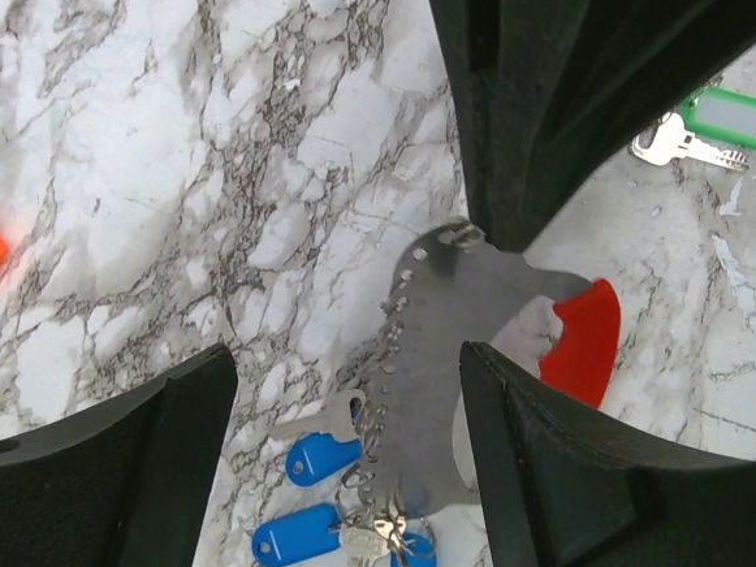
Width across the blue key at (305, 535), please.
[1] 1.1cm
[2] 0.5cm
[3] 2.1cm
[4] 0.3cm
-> 3
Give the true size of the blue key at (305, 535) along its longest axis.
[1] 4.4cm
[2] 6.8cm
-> 1
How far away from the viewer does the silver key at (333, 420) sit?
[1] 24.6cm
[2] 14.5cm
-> 1
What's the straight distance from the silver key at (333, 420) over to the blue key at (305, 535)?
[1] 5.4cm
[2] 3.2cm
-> 1
